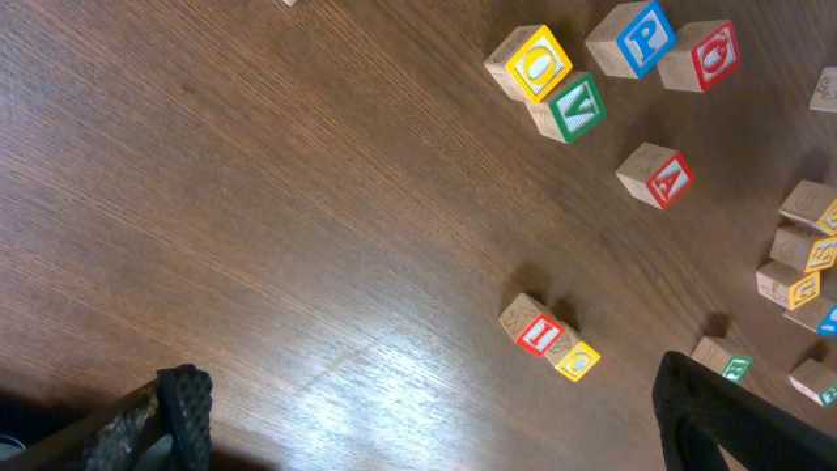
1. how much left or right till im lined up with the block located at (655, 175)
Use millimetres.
156 millimetres to the right
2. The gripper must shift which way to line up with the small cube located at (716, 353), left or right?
right
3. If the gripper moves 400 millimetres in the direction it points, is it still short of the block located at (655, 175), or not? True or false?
false
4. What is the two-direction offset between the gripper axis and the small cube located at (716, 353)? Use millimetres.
277 millimetres to the right and 199 millimetres down
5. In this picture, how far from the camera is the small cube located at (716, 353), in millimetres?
about 392 millimetres
